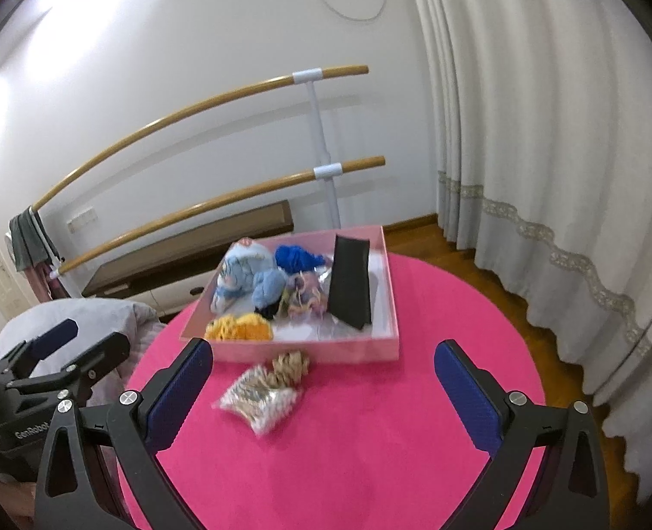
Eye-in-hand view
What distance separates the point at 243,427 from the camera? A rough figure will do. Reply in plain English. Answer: The point at 243,427 sits 25 centimetres from the camera.
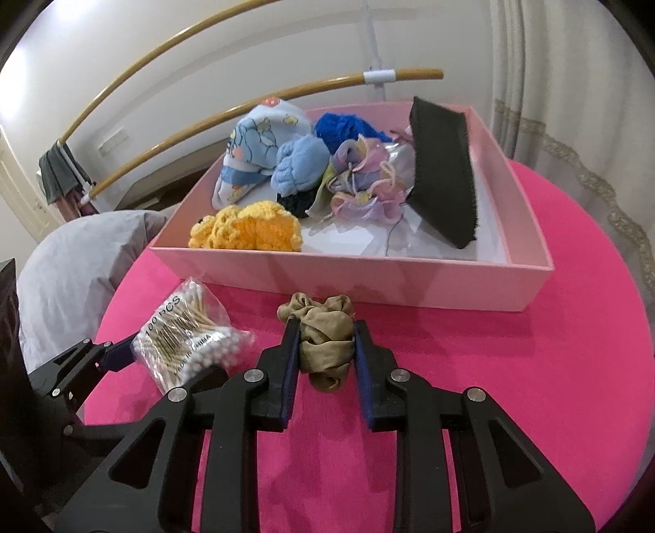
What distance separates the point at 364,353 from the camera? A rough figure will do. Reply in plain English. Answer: The point at 364,353 sits 9 centimetres from the camera.
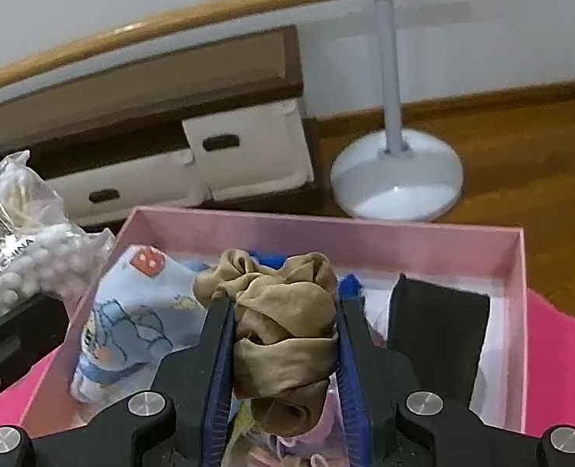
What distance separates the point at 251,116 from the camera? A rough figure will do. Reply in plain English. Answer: The point at 251,116 sits 109 centimetres from the camera.
